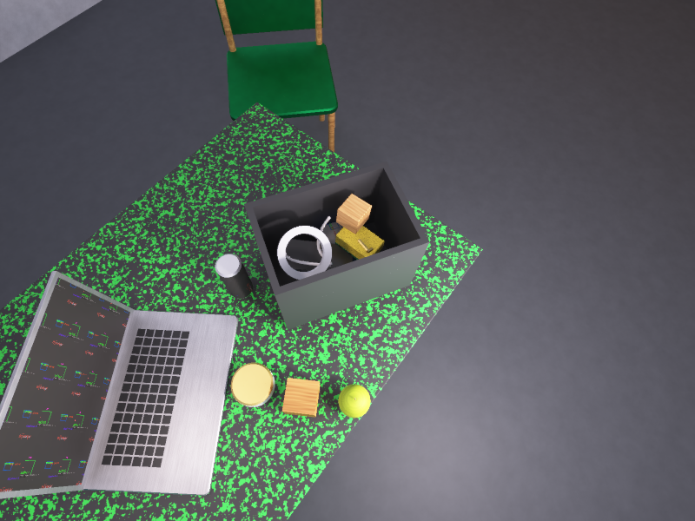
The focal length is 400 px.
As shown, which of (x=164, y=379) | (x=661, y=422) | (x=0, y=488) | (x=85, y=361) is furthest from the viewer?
(x=661, y=422)

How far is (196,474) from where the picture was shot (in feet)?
2.496

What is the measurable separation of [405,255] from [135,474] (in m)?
0.652

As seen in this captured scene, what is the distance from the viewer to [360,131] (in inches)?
86.23

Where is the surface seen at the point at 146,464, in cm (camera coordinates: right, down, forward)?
(-38.1, 38.6, 76.4)

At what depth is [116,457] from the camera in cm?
76.8

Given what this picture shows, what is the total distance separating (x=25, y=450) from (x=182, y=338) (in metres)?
0.307

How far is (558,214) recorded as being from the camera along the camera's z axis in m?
2.002

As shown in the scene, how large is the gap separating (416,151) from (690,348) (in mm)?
1519

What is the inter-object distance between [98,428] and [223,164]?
67.3cm

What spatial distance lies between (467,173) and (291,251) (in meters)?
1.532

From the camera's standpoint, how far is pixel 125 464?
76.3 centimetres

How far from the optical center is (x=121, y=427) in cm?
79.1

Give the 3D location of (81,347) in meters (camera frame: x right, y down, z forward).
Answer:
(-0.495, 0.162, 0.750)

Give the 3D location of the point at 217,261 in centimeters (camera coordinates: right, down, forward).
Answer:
(-26.2, 0.3, 81.5)

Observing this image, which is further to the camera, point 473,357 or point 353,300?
point 473,357

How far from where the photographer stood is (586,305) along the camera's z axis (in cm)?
180.3

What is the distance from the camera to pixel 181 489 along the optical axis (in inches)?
29.52

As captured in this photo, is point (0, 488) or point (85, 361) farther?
point (85, 361)

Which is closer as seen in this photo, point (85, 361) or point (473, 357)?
point (85, 361)

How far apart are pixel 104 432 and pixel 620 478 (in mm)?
1732

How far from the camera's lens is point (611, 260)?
190.4 cm

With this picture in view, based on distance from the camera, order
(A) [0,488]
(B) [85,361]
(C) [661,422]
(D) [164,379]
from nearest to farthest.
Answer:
(A) [0,488] → (B) [85,361] → (D) [164,379] → (C) [661,422]
